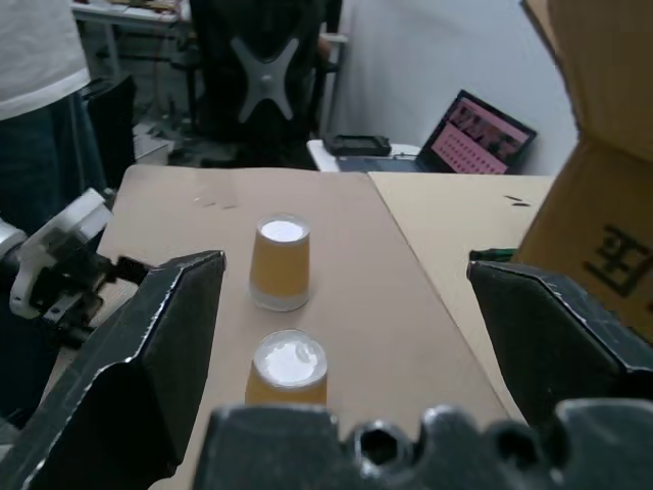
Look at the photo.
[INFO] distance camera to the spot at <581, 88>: 11.6 inches.
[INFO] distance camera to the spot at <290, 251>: 15.1 inches.
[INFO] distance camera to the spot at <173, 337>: 2.7 inches.
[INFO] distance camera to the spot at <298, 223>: 16.2 inches.
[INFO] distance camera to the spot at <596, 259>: 13.0 inches.
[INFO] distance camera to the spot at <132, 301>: 2.7 inches.
